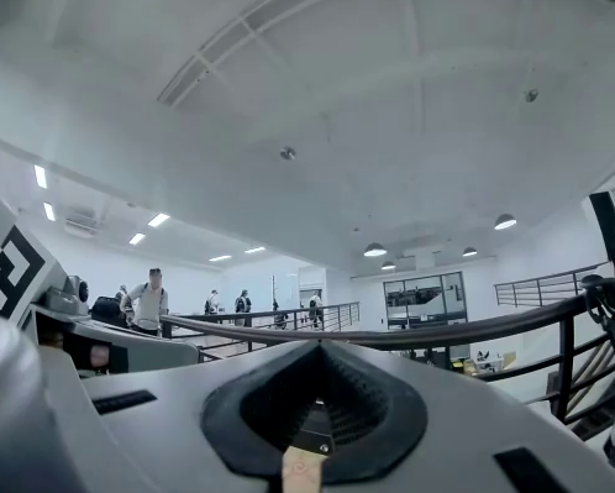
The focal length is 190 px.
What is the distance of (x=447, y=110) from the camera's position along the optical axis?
1951mm

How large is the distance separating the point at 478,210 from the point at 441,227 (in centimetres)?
113.9

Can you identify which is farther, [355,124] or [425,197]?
[425,197]

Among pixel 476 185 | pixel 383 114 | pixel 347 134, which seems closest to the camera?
pixel 383 114

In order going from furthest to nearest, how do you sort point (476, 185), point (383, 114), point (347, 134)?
point (476, 185)
point (347, 134)
point (383, 114)

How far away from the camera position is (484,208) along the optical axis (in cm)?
356.7

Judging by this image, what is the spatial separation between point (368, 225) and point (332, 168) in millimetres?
2100

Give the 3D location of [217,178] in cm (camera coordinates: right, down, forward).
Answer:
(-130.8, -98.4, 251.6)

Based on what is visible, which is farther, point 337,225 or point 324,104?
point 337,225

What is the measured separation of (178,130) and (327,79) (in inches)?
77.81

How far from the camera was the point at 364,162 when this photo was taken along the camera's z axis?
10.021 feet

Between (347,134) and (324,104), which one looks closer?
(324,104)

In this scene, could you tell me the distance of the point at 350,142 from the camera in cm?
272.1

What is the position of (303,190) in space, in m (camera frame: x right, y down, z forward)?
(-0.093, -1.119, 3.673)

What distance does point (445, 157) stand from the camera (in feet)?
8.804

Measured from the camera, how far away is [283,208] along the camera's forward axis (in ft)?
11.794

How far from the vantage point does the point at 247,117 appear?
2292mm

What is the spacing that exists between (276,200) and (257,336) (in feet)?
9.257

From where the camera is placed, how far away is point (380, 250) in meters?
3.963

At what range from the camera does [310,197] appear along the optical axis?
3.847m

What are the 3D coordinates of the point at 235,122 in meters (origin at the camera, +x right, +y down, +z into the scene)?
(-1.057, -1.766, 2.334)

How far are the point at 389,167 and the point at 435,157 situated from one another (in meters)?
0.870

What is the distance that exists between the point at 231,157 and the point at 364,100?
81.83 inches
